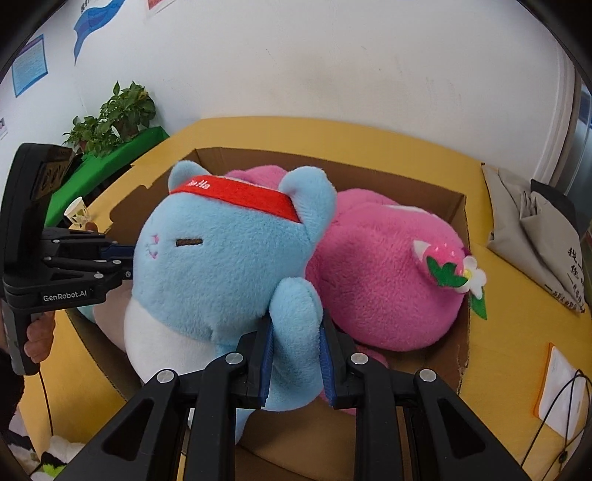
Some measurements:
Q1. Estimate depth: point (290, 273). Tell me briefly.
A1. Somewhere near 0.108 metres.

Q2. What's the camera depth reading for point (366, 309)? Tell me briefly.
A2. About 0.144 metres.

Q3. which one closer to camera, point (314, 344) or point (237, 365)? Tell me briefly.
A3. Point (237, 365), by the look of it.

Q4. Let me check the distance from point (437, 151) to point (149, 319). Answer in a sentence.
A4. That's roughly 0.627 metres.

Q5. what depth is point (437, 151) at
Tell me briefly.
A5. 0.438 metres or so.

